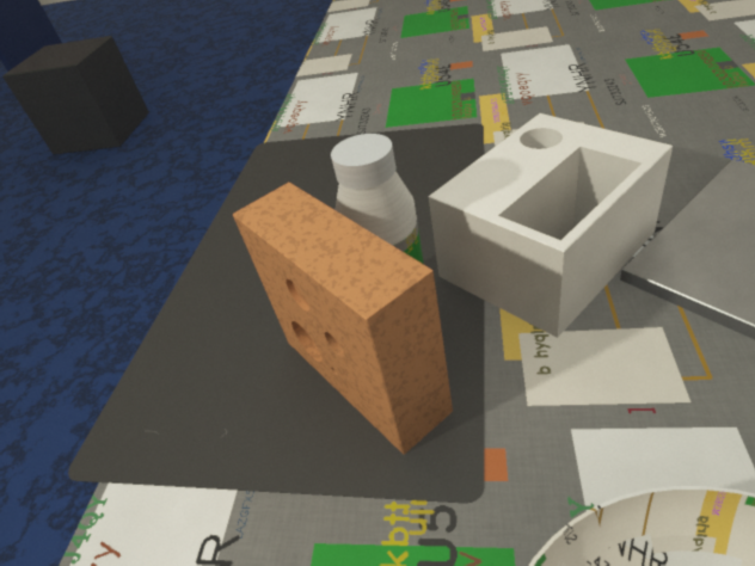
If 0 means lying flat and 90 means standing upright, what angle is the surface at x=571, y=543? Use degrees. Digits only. 66
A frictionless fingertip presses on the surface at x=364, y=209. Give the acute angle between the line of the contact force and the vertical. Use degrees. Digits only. 70
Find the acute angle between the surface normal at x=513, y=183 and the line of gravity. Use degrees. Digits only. 0
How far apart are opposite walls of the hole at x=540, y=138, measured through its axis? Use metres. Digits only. 0.026
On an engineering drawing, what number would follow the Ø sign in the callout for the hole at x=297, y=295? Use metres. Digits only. 0.018
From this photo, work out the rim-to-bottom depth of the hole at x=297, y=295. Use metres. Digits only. 0.003
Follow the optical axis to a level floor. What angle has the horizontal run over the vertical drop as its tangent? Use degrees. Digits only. 48
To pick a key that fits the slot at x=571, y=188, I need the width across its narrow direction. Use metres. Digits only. 0.038
